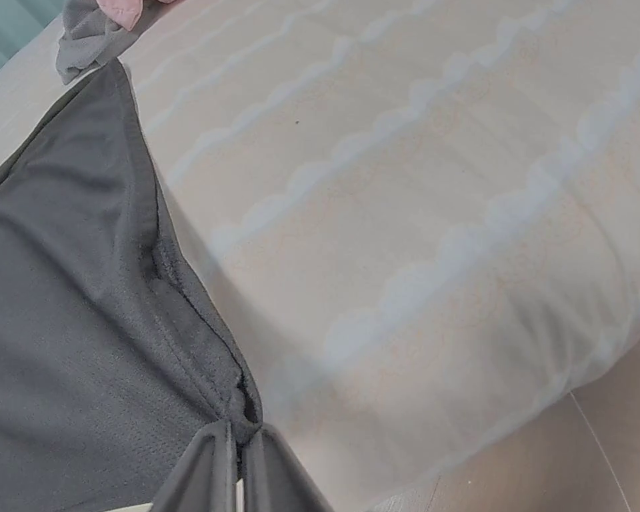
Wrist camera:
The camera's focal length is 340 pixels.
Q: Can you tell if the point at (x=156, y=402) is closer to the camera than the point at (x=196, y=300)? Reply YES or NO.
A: YES
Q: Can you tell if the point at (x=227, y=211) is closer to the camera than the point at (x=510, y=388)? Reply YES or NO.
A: NO
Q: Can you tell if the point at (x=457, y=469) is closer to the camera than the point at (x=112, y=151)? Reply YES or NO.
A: YES
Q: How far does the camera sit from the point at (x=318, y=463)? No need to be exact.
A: 12 cm
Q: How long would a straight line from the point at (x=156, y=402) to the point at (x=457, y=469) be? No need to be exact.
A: 12 cm
